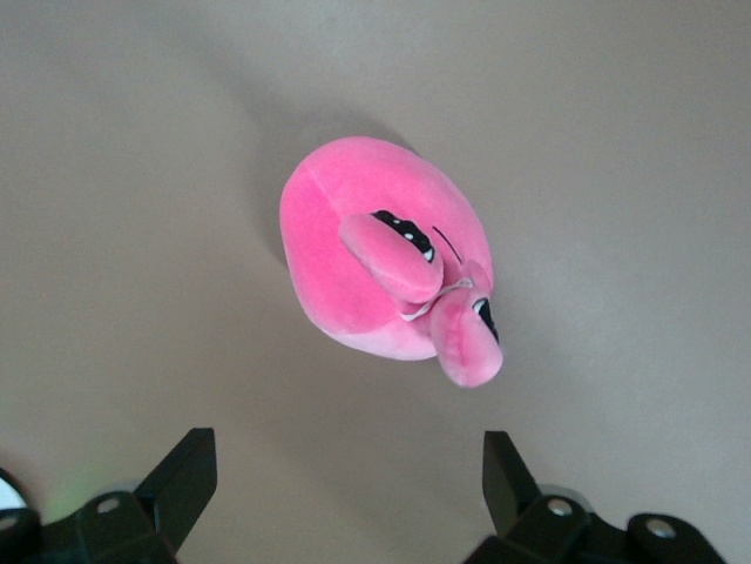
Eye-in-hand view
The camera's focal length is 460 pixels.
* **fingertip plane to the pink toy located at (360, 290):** 15.1cm
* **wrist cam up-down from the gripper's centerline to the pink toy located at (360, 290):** Up by 4.7cm
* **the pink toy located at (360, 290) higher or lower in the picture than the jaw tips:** Higher
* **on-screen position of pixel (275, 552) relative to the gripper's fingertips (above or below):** Below
